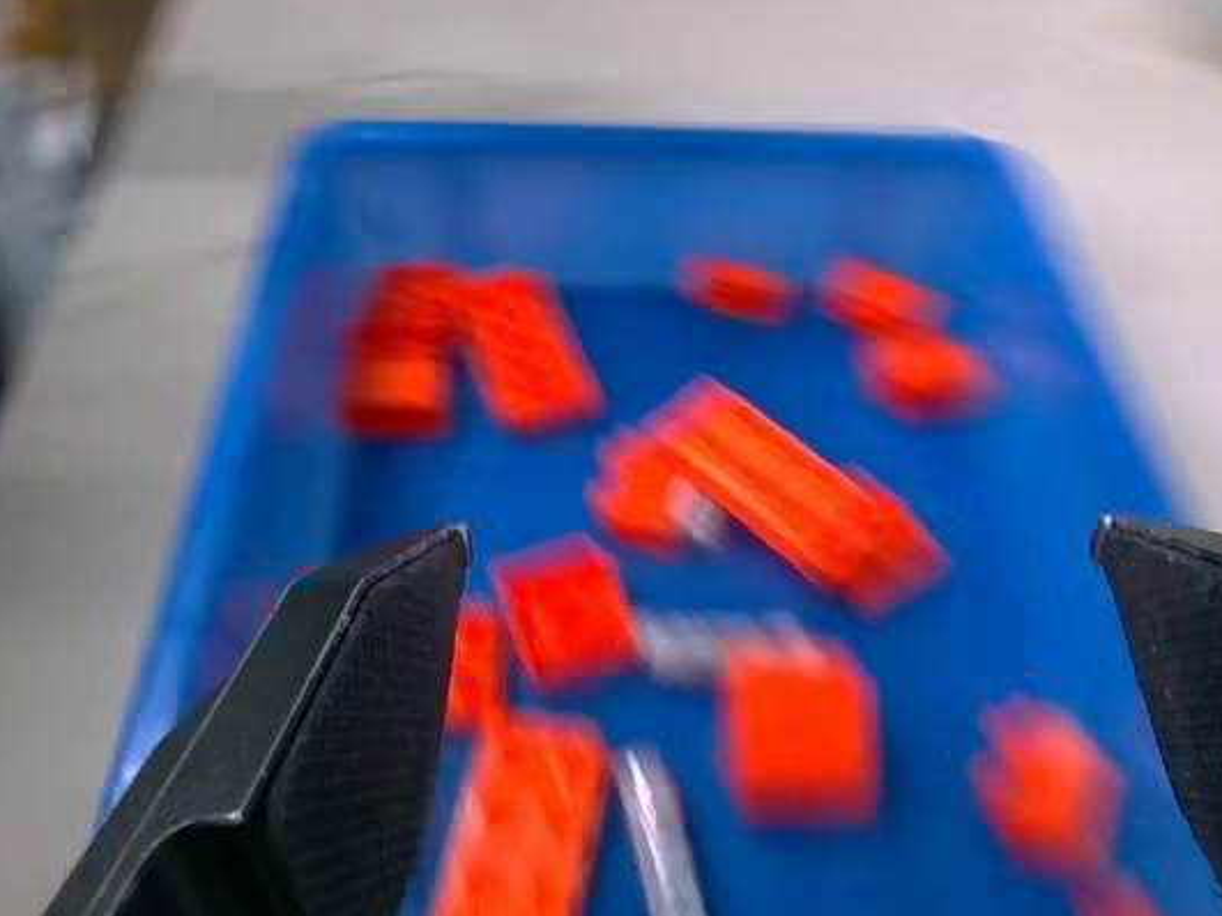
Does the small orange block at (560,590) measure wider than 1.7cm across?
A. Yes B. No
A
